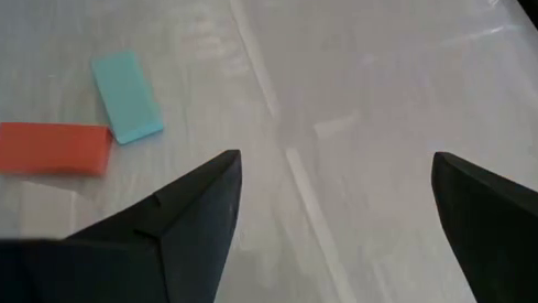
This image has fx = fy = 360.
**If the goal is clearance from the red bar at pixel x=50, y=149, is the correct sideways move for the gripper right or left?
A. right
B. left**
A

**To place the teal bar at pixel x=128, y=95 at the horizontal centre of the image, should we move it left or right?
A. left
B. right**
B

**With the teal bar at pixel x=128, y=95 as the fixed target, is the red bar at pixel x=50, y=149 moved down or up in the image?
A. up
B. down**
A

